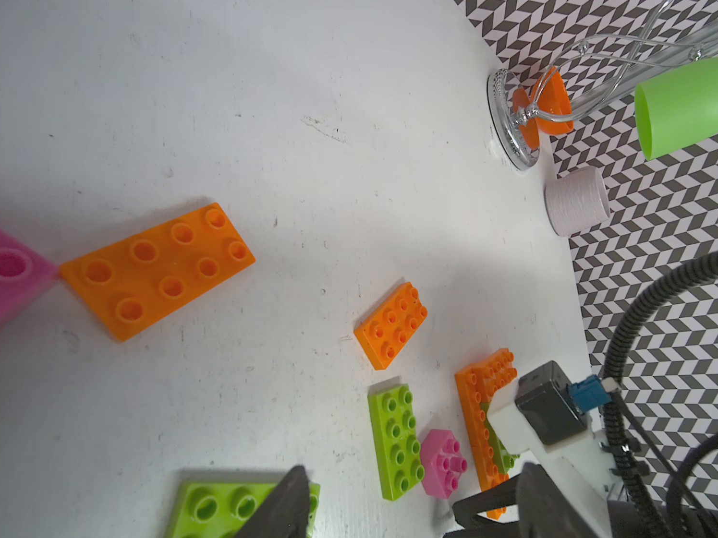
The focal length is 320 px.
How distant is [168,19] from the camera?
0.183 meters

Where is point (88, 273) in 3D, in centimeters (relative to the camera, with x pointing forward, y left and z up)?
(13.1, 9.9, -0.2)

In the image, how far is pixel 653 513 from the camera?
14.7 centimetres

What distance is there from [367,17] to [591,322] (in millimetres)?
703

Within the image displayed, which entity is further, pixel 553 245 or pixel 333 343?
pixel 553 245

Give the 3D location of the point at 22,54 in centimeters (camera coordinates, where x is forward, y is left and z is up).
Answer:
(14.3, 12.7, 7.6)

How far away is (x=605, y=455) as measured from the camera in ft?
0.509

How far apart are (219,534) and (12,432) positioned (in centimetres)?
8.0

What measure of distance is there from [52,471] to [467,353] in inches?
11.15

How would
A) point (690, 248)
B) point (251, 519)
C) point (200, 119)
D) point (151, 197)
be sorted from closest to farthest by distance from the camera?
point (251, 519) < point (151, 197) < point (200, 119) < point (690, 248)

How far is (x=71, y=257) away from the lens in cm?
13.6

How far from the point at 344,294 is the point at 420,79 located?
0.256 m

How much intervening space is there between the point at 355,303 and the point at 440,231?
0.138 meters

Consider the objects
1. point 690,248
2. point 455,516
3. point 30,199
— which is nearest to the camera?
point 30,199

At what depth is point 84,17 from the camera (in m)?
0.159

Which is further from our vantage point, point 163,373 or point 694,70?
point 694,70

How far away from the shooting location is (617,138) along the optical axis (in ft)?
2.120

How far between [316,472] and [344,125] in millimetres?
224

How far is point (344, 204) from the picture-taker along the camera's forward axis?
9.36 inches

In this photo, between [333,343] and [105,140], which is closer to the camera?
[105,140]

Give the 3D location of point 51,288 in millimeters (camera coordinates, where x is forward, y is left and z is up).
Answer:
(130, 111, -7)

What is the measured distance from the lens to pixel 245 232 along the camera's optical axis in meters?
0.184

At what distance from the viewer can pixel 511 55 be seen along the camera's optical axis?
1.835 ft
